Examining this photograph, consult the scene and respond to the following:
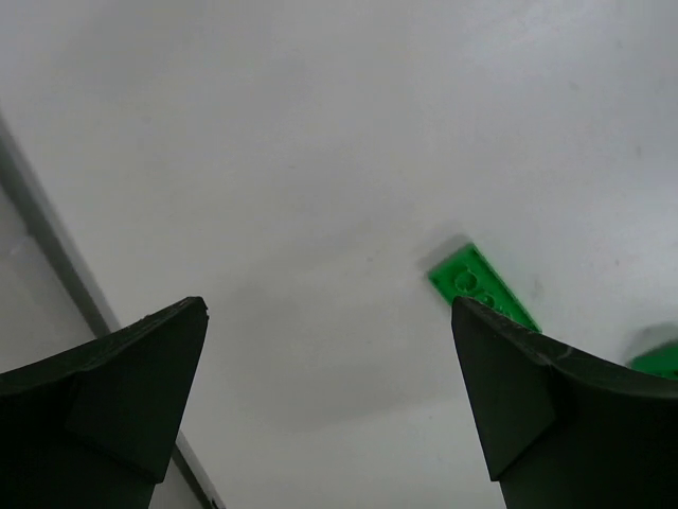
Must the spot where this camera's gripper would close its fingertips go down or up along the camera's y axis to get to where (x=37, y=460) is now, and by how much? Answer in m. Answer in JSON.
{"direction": "down", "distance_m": 0.018}

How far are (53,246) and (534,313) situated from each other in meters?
0.401

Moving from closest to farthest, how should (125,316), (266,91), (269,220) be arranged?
(266,91) → (269,220) → (125,316)

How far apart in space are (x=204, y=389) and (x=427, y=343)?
17.1cm

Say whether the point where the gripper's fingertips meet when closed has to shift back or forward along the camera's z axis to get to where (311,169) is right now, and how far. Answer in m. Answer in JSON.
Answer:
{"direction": "forward", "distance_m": 0.098}

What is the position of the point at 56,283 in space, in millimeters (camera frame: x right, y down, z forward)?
(-260, 21, 374)

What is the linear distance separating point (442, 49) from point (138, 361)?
20.3 centimetres

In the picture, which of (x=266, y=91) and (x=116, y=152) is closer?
(x=266, y=91)

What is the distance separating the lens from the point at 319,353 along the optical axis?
0.922 ft

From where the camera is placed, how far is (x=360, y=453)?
29.6 centimetres

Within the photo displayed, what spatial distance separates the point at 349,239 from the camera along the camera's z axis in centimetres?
25.4

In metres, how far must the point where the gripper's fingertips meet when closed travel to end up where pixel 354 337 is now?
0.128

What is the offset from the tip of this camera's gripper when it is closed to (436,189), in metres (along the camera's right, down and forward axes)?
(0.060, -0.056, 0.085)

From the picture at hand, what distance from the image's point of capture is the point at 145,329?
11.0 centimetres

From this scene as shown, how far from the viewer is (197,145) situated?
259mm

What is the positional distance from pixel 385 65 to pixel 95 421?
0.209 meters

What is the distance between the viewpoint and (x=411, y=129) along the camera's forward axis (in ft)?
0.751

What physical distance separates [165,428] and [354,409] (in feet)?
0.617

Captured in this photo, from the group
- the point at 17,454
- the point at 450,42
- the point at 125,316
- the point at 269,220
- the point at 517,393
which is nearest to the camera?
the point at 17,454

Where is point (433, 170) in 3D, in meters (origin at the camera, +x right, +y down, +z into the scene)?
(0.051, -0.050, 0.232)

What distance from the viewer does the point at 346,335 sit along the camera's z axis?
273 millimetres

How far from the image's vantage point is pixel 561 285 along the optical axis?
0.767 feet

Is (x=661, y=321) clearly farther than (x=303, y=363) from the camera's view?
No

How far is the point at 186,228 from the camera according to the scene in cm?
27.8

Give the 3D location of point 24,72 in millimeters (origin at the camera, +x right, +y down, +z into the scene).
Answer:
(-211, -125, 273)

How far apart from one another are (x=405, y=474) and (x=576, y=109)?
0.836 feet

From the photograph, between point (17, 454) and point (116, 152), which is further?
point (116, 152)
